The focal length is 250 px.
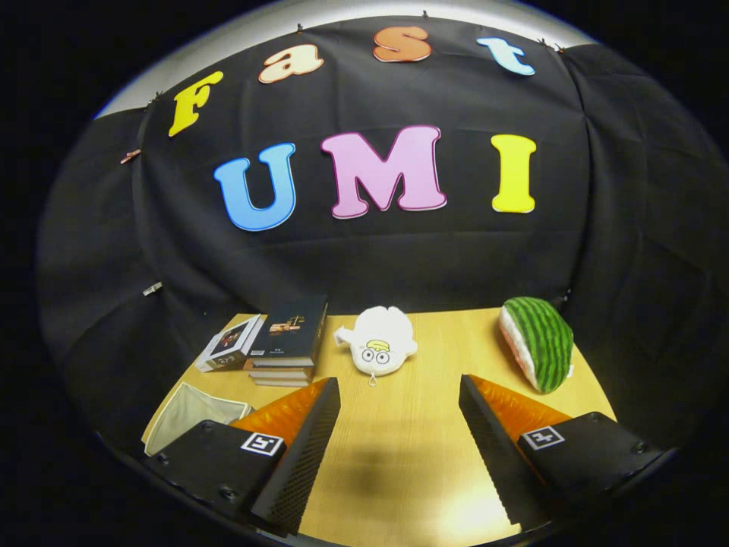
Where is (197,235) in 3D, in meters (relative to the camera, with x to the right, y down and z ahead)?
(-0.715, -0.190, 0.876)

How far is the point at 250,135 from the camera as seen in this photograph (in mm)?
691

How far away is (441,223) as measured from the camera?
2.502 ft

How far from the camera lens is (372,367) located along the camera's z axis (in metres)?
0.513

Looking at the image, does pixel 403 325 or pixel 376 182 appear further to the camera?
pixel 376 182

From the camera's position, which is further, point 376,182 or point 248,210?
point 248,210

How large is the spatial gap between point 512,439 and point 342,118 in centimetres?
87.4

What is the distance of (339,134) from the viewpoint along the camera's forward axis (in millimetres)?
671

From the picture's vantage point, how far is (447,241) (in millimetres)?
786

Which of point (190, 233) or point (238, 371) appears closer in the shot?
point (238, 371)

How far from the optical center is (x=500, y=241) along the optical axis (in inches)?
30.01

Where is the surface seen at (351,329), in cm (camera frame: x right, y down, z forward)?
(-4.4, 19.6, 75.2)

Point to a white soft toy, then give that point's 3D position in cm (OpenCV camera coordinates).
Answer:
(378, 342), at (2.8, 17.5, 53.4)

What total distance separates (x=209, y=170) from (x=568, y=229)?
1404 millimetres

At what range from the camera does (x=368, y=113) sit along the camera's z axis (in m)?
0.626

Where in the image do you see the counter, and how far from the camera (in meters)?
(401,448), 0.339 meters

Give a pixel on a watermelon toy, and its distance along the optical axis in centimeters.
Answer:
(538, 342), 37.4 centimeters

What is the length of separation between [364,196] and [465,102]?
497 mm

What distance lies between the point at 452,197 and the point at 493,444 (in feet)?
2.539

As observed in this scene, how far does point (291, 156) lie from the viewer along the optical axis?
0.718 meters
